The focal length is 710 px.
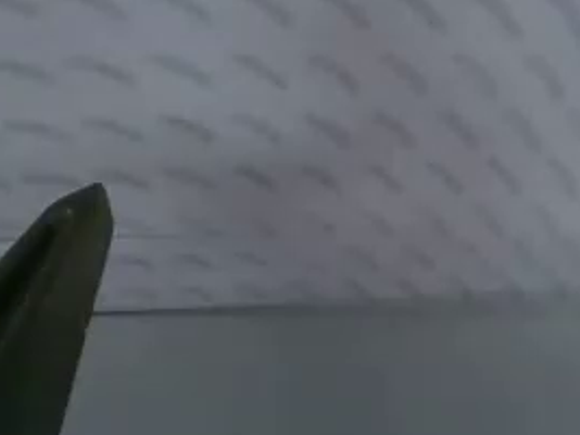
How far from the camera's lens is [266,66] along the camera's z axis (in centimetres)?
28.2

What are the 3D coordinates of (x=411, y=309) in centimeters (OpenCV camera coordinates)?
(6.2, 4.7, 36.0)

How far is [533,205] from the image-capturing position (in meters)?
0.33

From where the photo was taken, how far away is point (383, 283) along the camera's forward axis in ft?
1.18

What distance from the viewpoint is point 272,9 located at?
26.5 centimetres

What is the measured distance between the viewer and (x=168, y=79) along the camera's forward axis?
11.20 inches

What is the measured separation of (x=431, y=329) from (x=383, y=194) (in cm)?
7.6

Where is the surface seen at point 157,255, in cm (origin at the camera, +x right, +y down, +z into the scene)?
(-6.3, 1.8, 34.5)

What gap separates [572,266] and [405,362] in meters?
0.10

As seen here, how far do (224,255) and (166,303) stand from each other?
41 millimetres

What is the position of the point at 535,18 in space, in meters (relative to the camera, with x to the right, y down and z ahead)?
(0.094, -0.076, 0.269)

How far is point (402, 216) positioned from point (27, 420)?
0.26 meters

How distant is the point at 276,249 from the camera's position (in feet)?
1.13

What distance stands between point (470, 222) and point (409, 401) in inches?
3.53

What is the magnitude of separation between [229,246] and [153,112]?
0.08 meters

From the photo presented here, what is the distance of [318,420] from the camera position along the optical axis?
317 millimetres

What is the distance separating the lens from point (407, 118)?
29.9cm

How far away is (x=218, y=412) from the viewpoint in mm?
319
